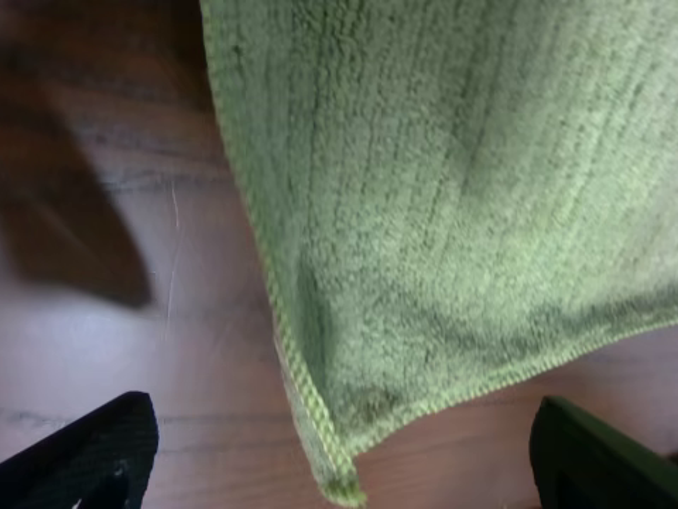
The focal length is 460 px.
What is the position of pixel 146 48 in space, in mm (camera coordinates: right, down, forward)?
(-34, -37, 81)

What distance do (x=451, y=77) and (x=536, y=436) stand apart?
8.2 centimetres

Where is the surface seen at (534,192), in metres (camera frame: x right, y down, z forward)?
(0.059, -0.019, 0.139)

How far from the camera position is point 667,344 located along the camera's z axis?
0.24 metres

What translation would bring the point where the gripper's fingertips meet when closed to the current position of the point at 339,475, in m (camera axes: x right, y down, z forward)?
(0.001, 0.013, 0.001)

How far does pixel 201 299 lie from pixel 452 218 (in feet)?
0.23

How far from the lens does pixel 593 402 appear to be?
0.792ft

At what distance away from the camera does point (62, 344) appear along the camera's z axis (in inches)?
4.08

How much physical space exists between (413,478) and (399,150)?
15.7 cm

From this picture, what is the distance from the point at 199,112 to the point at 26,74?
0.03 metres

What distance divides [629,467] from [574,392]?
0.597 feet

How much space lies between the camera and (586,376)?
22.1cm

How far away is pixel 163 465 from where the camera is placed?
13.7 centimetres

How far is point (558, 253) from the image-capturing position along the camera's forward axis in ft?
0.52

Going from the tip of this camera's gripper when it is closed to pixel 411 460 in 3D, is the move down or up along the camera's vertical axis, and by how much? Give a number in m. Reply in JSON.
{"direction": "down", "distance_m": 0.054}

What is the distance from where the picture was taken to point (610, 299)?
0.19 metres

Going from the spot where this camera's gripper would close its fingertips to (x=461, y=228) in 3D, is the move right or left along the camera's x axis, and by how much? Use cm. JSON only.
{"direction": "right", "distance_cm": 3.6}

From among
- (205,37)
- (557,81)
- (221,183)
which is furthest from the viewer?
(557,81)

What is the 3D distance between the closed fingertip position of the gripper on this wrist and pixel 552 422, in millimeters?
42

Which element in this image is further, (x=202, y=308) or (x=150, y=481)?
(x=150, y=481)

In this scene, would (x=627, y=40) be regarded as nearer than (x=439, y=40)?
No

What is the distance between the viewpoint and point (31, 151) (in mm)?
82

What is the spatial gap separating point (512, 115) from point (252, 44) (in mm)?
72

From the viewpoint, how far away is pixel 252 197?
0.279ft

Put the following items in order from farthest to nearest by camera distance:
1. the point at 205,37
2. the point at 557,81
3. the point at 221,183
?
1. the point at 557,81
2. the point at 221,183
3. the point at 205,37

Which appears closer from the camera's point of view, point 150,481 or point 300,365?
point 300,365

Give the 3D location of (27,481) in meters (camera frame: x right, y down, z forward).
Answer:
(-0.041, 0.030, 0.060)
